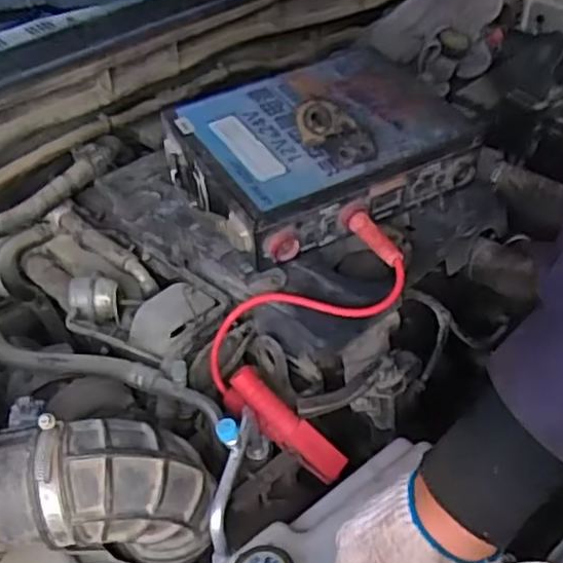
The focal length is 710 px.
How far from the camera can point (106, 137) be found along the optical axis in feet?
2.96

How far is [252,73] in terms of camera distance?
1.03 metres

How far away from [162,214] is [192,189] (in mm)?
44

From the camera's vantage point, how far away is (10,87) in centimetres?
79.6

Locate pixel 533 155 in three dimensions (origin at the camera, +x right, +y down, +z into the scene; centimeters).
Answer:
(35.5, -17.5, 99.9)

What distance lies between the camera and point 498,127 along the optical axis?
3.292 ft

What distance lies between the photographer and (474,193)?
841 mm

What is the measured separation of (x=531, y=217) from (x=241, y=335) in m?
0.38

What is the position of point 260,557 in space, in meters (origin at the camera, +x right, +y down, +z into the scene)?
(-0.016, 0.205, 0.510)

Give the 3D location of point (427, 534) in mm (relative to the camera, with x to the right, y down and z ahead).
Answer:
(82, 142, 384)

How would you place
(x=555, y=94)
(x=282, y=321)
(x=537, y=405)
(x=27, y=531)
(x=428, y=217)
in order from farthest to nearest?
1. (x=555, y=94)
2. (x=428, y=217)
3. (x=282, y=321)
4. (x=27, y=531)
5. (x=537, y=405)

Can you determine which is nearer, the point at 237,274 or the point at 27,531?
the point at 27,531

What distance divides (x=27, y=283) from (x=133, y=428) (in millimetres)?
458

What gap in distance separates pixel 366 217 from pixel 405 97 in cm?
17.5

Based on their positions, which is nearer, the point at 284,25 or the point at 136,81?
the point at 136,81

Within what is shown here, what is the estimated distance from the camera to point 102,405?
82.1cm

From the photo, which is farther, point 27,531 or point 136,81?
point 136,81

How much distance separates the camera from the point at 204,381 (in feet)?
2.57

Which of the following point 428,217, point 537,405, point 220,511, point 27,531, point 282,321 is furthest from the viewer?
point 428,217

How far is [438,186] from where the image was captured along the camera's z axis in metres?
0.79

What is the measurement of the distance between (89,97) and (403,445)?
0.55m

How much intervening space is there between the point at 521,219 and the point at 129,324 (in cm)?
48.4

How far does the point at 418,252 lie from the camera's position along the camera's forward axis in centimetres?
75.5
